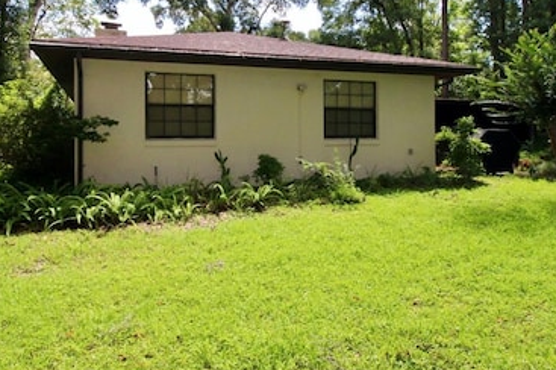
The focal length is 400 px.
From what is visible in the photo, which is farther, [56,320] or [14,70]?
[14,70]

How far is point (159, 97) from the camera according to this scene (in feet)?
24.5

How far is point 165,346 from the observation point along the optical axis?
9.06ft

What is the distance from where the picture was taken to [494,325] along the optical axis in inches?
123

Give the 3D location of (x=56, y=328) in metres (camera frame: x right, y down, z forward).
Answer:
(-1.59, 1.01, 2.94)

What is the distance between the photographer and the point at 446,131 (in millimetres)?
9500

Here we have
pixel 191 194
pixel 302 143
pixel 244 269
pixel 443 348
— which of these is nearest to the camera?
pixel 443 348

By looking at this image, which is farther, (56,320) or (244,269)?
(244,269)

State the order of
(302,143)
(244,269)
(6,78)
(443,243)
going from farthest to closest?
(6,78) → (302,143) → (443,243) → (244,269)

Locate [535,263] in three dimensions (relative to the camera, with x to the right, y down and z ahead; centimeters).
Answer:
(259, 76, 435)

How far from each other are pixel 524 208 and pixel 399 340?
4.82 metres

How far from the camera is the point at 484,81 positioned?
9.94 meters

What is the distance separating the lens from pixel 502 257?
4.50m

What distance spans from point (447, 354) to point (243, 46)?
7.15m

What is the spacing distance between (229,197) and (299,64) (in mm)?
3131

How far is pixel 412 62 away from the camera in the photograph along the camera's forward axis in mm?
8935

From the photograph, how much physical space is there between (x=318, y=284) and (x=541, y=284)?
1.99m

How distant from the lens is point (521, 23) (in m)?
16.4

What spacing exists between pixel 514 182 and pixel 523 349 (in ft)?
23.5

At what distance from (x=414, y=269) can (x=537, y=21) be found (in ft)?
50.8

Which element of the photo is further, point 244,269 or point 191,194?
point 191,194

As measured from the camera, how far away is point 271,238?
5.01m

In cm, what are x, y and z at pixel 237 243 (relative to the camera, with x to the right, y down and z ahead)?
(-50, 66, 486)
